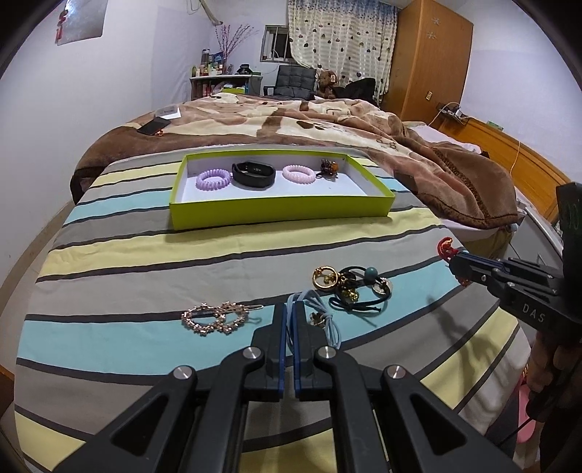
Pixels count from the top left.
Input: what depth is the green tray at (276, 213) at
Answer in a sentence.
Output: It's about 23.9 cm away.
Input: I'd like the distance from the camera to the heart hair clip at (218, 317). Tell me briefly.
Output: 15.7 cm.
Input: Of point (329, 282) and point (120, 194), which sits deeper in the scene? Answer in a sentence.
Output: I think point (120, 194).
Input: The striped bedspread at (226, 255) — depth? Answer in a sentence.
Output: Its depth is about 20.3 cm.
